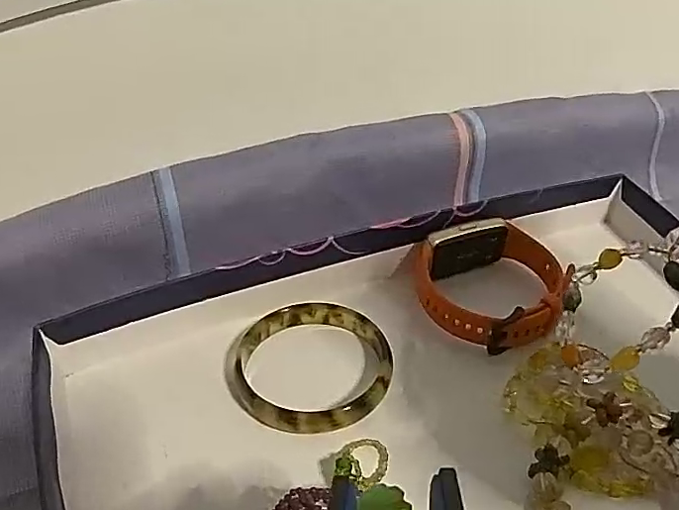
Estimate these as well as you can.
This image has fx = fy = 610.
gripper opening for the orange watch located at column 471, row 246 - 7 centimetres
the orange watch located at column 471, row 246 observed depth - 28 centimetres
